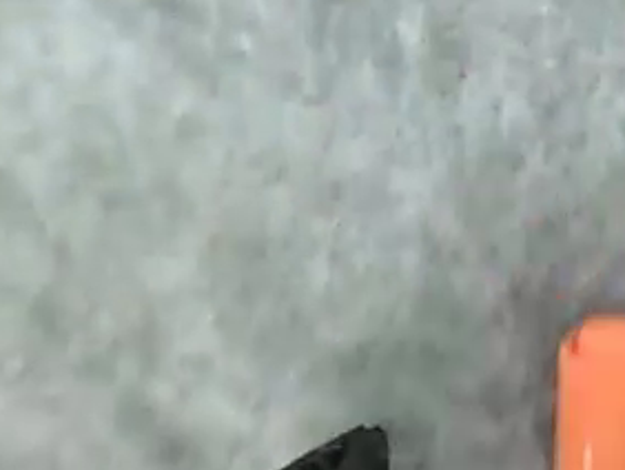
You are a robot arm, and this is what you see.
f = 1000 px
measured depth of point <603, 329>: 12.2 cm.
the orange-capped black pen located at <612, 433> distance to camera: 12.1 cm.
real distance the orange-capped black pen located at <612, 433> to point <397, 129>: 4.6 cm.
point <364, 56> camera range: 12.3 cm.
